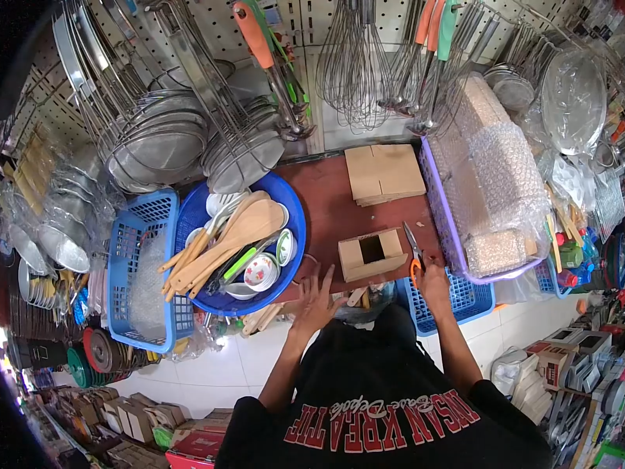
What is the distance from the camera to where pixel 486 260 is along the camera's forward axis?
1.361ft

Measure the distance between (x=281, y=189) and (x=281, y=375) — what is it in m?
0.397

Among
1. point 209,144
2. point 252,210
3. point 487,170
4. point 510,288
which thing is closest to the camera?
point 487,170

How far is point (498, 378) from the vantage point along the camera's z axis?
990 millimetres

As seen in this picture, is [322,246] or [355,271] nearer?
[355,271]

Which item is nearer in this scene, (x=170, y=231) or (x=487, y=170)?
(x=487, y=170)

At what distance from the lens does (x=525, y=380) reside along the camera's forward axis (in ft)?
2.799

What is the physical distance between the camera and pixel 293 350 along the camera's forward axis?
1.518ft

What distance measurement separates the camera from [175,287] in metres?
0.448

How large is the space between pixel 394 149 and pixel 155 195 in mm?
689

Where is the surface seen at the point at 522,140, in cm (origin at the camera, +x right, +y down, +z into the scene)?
(36.4, -17.2, 27.8)

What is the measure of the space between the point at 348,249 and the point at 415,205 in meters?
0.278

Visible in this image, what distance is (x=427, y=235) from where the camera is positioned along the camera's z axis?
607 mm

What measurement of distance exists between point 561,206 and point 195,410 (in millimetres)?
2436

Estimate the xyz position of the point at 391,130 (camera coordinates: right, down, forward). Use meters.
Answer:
(0.240, -0.328, 0.676)

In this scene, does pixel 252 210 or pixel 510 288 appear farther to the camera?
pixel 510 288

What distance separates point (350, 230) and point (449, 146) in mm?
335

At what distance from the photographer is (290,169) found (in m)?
0.679

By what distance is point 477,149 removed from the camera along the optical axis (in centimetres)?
34.1

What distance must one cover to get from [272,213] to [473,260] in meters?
0.481

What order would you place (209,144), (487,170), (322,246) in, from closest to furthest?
(487,170) < (209,144) < (322,246)

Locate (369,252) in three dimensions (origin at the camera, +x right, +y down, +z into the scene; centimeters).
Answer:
(11.9, 3.7, 49.5)

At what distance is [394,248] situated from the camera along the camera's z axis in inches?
19.27
